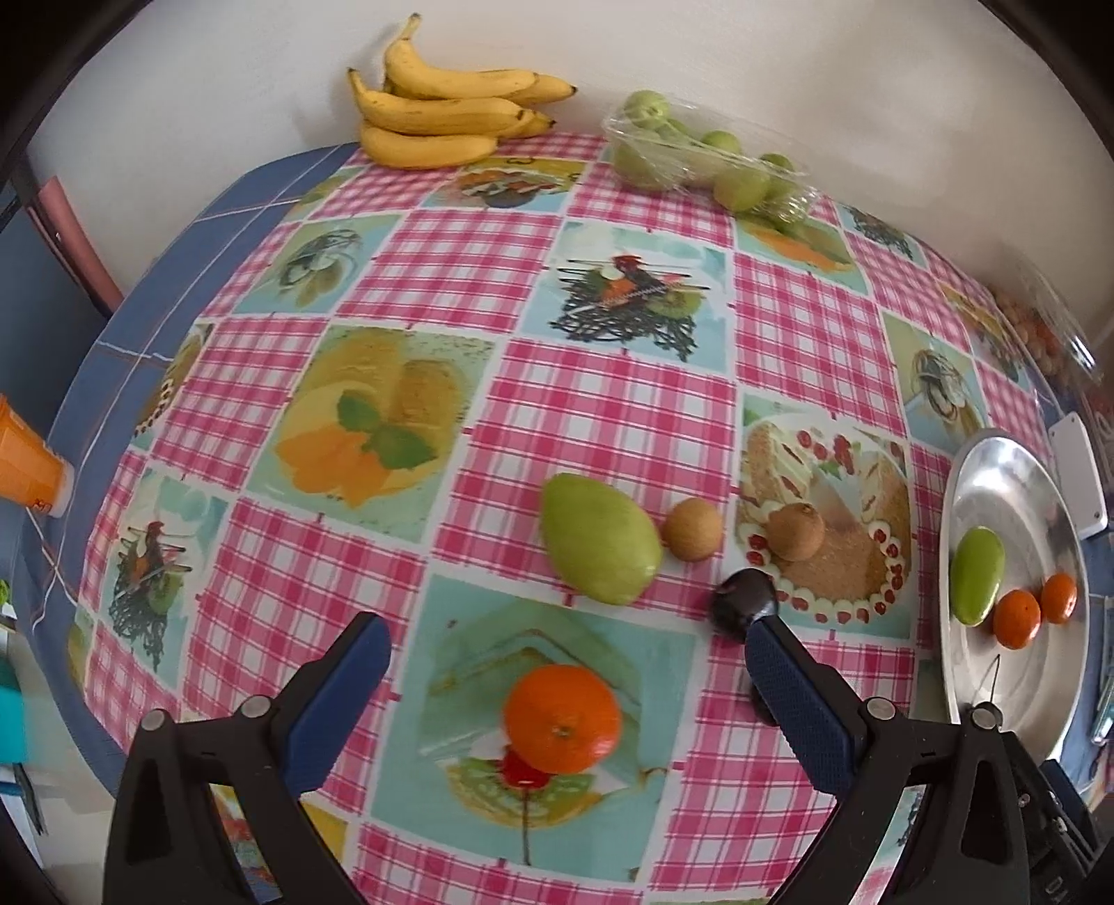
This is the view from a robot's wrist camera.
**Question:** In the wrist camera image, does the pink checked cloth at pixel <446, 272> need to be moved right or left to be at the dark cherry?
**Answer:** right

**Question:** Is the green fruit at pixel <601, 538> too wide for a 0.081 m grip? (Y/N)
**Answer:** N

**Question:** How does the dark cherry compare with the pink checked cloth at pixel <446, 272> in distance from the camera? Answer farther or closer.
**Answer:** closer

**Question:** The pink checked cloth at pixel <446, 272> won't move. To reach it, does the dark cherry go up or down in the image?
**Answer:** up

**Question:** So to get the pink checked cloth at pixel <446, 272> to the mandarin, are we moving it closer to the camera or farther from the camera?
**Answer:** closer

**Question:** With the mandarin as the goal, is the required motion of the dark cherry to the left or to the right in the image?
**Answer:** left

